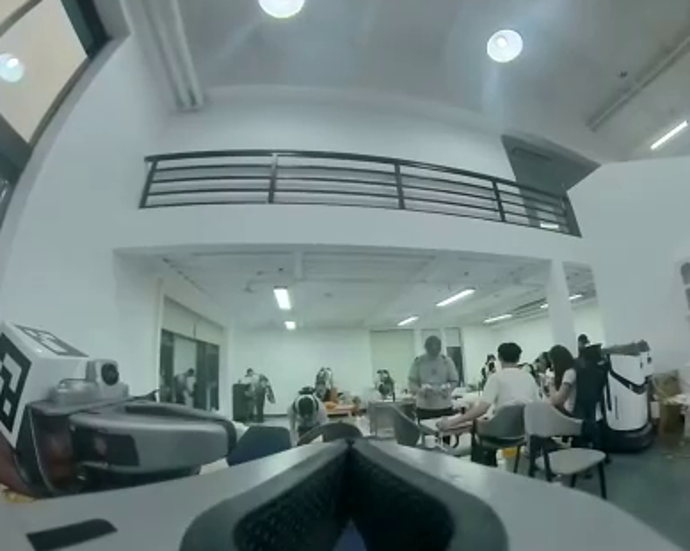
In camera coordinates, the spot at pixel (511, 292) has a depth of eighteen feet.
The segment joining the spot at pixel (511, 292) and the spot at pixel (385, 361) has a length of eleven feet.
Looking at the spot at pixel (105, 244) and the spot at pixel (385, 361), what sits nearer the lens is the spot at pixel (105, 244).
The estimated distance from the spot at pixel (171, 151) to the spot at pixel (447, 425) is sixteen feet.
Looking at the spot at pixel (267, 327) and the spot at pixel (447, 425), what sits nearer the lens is the spot at pixel (447, 425).
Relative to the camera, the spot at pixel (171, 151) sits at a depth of eleven feet.
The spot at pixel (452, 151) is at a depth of thirteen feet.
